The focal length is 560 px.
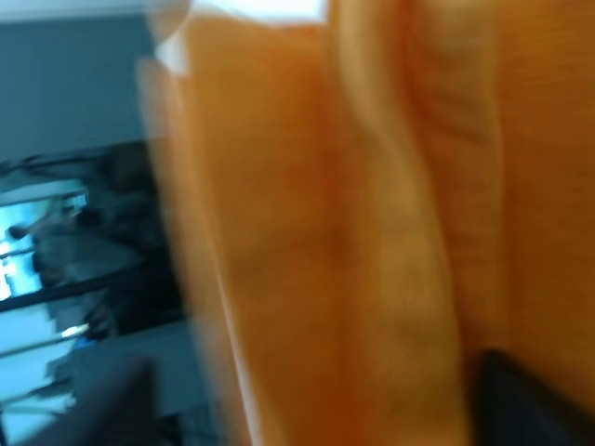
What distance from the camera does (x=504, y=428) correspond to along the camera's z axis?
104mm

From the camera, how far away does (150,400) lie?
11.1 cm

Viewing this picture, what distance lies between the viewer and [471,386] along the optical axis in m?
0.12

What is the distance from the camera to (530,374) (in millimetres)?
103

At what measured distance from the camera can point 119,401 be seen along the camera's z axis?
0.10m

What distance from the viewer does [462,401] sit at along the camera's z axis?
11.8 cm

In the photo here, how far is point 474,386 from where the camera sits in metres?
0.12

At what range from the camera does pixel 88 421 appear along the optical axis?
0.292ft

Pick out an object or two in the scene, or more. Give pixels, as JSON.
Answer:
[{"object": "towel", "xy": [372, 233]}]
